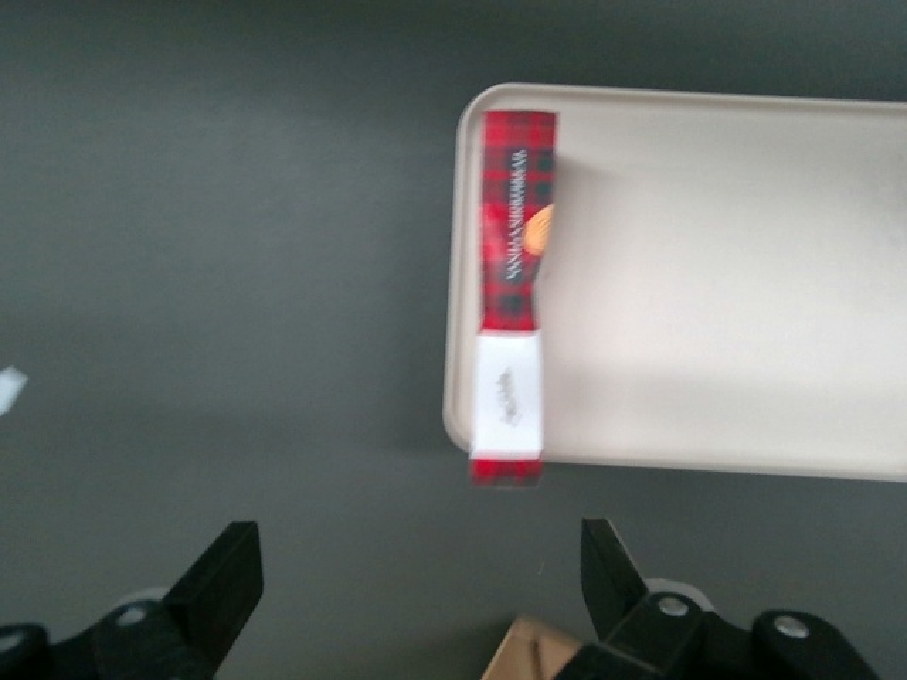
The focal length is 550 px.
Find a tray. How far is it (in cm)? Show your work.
Location: (709, 284)
Endpoints: (673, 467), (693, 93)
Apparent size = √((693 − 673)² + (467 − 93)²) = 375 px
Real size ≈ 27.2 cm
Distance = focal length × real size ÷ apparent size = 550 × 27.2 ÷ 375 = 39.9 cm
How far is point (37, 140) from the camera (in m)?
0.401
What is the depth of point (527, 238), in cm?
30.3
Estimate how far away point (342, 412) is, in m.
0.427
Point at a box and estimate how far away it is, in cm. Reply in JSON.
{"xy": [513, 289], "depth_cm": 31.1}
